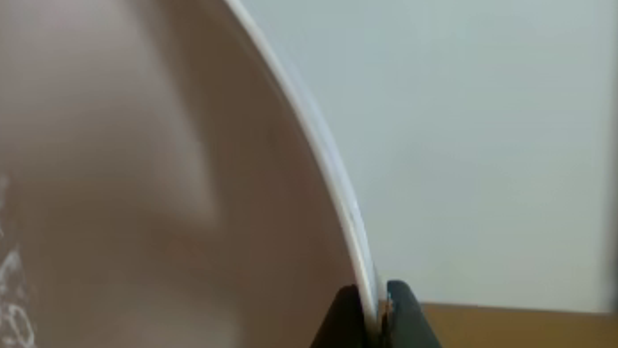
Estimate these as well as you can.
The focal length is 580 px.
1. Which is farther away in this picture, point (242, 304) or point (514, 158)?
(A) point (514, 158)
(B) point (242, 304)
A
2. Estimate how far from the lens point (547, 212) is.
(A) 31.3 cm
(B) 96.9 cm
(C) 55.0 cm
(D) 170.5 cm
C
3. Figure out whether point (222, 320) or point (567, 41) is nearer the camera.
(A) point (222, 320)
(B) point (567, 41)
A
